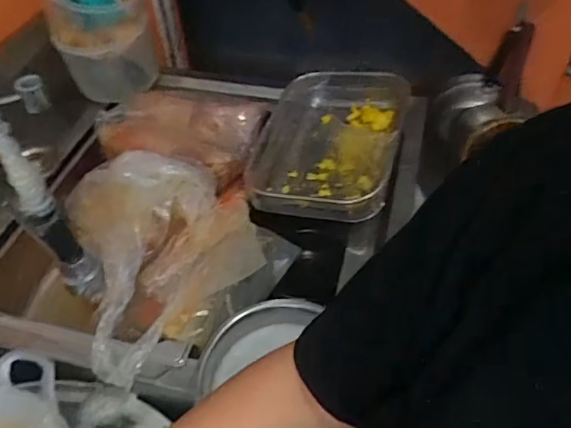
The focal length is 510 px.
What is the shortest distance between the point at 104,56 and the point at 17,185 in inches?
18.60

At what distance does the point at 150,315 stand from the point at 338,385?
1.120 feet

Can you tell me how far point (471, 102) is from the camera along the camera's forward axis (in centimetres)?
121.6

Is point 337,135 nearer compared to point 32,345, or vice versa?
point 32,345

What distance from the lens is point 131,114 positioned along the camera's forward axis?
0.887 meters

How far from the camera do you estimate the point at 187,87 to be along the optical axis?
3.183 feet

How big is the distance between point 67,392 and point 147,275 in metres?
0.172

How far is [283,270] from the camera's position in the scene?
0.696 meters

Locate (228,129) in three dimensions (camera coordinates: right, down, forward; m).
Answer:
(-0.096, -0.144, 0.870)

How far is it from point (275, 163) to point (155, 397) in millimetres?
399

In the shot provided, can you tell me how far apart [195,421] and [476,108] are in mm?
1048

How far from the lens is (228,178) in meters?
0.819

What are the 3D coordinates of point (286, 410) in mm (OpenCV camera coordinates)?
(1, 149, 389)

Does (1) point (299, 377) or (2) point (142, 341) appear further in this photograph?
(2) point (142, 341)

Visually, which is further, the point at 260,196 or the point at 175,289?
the point at 260,196

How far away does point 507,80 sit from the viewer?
1172mm

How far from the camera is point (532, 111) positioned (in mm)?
1221

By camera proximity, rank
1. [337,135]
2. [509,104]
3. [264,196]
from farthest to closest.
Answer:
[509,104]
[337,135]
[264,196]

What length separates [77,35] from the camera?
850mm

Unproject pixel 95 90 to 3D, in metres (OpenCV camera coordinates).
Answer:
(-0.352, -0.229, 0.952)

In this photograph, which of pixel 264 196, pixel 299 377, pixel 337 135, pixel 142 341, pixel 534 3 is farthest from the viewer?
pixel 534 3

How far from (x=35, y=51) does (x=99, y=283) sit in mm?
506

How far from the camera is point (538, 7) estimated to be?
1.084 metres
